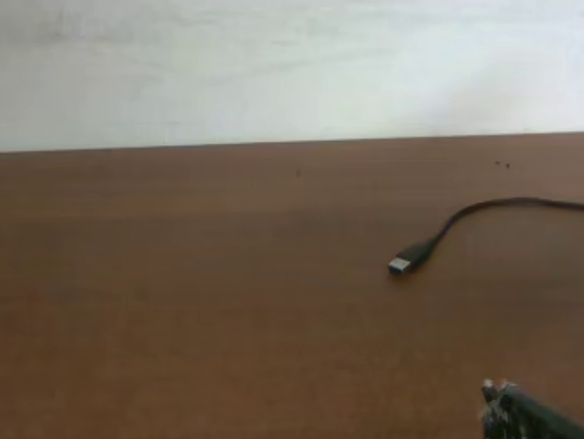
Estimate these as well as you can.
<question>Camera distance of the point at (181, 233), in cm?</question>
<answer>about 46.1 cm</answer>
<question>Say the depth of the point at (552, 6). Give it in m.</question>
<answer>about 0.590 m</answer>
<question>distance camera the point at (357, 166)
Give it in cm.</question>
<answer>about 57.7 cm</answer>
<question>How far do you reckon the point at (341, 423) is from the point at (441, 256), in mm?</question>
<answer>about 179 mm</answer>
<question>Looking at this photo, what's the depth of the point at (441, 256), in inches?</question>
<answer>about 17.5 in</answer>
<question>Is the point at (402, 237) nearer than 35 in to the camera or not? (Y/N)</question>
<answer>Y</answer>
